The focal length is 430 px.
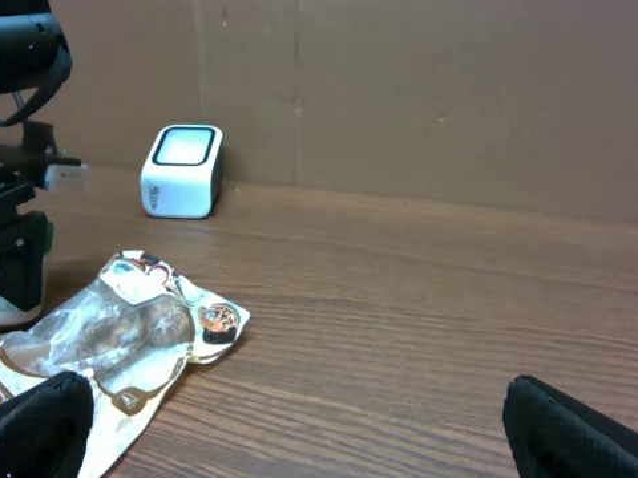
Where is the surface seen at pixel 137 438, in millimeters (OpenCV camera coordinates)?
(-118, 131, 275)

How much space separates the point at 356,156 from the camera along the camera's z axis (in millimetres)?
608

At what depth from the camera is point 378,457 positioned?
0.273 m

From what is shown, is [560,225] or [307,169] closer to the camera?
[560,225]

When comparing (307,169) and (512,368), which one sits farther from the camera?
(307,169)

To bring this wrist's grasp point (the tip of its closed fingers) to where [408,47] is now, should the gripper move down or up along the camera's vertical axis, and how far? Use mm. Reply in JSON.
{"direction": "up", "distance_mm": 269}

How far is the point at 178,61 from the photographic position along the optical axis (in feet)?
1.971

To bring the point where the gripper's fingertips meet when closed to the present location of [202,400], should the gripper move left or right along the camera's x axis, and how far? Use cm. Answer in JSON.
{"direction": "left", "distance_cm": 7.9}

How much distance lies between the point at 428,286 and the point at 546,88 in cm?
28.8

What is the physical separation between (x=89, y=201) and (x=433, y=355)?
493mm

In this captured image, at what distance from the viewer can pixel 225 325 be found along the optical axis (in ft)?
1.106

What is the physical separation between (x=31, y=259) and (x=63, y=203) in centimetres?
28.8

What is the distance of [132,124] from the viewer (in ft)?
2.184

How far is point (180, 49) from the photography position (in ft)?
1.942

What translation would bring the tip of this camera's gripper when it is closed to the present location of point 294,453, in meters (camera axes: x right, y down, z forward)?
(-0.011, 0.102, 0.178)

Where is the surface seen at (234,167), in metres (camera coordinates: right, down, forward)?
(-0.131, -0.110, 0.661)

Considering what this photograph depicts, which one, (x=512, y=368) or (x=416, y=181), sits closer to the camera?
(x=512, y=368)

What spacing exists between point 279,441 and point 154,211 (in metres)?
0.359

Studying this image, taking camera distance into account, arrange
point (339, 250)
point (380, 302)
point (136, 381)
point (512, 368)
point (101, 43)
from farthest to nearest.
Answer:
point (101, 43) → point (339, 250) → point (380, 302) → point (512, 368) → point (136, 381)

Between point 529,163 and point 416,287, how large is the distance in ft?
0.853

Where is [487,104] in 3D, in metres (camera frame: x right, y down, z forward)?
(0.207, -0.167, 0.540)

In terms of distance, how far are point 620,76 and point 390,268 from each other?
34.3 cm

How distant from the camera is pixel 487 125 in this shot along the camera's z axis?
55.2 centimetres

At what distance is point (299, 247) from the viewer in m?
0.493

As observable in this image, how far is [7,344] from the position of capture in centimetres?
27.4

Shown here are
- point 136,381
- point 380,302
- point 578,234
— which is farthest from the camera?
point 578,234

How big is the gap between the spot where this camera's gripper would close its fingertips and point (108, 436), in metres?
0.234
